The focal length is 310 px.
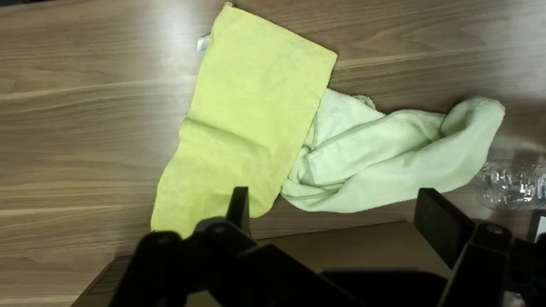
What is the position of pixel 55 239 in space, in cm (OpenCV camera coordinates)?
(-34.7, 13.4, 49.6)

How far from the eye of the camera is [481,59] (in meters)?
0.386

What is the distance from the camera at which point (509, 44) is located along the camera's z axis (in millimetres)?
380

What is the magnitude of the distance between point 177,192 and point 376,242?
285mm

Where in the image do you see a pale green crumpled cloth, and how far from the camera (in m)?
(384, 162), 0.415 m

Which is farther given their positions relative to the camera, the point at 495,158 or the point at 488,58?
the point at 495,158

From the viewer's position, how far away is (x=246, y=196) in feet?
0.474

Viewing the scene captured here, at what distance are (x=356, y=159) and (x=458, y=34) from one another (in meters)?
0.194

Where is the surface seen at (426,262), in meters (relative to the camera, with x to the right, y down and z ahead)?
(0.180, 0.126, 0.370)

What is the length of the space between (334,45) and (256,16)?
102mm

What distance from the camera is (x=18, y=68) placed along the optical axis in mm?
421

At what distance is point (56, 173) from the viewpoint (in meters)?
0.463

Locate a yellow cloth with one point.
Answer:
(251,97)

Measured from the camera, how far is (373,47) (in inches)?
15.32

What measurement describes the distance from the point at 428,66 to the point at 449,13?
2.45 inches

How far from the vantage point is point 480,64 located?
1.273ft

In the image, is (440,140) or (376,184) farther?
(376,184)

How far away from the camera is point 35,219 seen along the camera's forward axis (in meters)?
0.487
